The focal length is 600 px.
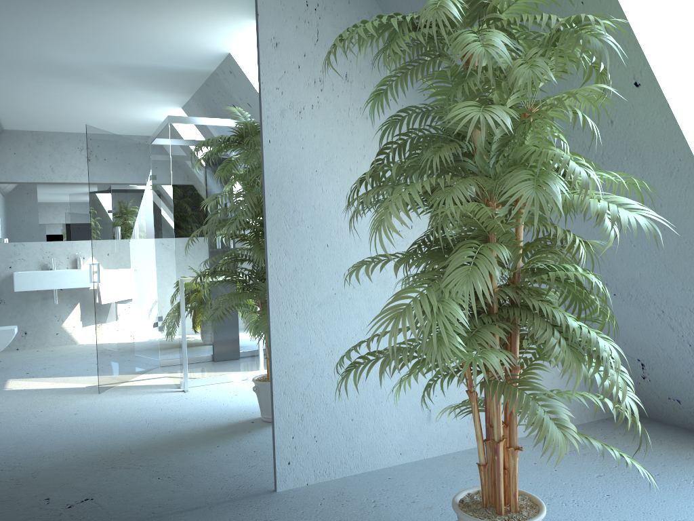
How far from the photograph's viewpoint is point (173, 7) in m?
2.45

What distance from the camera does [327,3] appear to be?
2733 mm

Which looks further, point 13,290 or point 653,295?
point 653,295

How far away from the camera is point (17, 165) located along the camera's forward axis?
2.22m

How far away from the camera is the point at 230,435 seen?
101 inches

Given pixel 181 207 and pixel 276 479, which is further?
pixel 276 479

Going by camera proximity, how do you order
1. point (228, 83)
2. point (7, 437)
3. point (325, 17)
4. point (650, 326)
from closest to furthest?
1. point (7, 437)
2. point (228, 83)
3. point (325, 17)
4. point (650, 326)

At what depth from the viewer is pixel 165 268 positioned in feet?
8.03

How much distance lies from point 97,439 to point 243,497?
67cm

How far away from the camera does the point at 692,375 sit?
2.95m

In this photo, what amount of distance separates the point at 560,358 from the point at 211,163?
63.7 inches

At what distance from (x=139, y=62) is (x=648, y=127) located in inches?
77.5

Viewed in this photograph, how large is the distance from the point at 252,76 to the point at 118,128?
2.00ft

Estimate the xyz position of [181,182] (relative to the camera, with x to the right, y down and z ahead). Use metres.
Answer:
(-0.68, -0.32, 2.47)

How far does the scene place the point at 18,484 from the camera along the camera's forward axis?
7.31ft

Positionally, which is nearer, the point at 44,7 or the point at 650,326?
the point at 44,7

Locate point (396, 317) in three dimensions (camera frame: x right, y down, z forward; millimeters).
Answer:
(124, 143, 1517)

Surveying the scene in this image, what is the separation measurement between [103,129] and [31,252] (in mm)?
540

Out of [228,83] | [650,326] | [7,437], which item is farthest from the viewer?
[650,326]

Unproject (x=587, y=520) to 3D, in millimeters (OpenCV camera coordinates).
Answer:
(916, 988, 2284)

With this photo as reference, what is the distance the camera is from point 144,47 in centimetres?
241

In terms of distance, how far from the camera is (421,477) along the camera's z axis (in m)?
2.76

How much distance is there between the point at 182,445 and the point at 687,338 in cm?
233
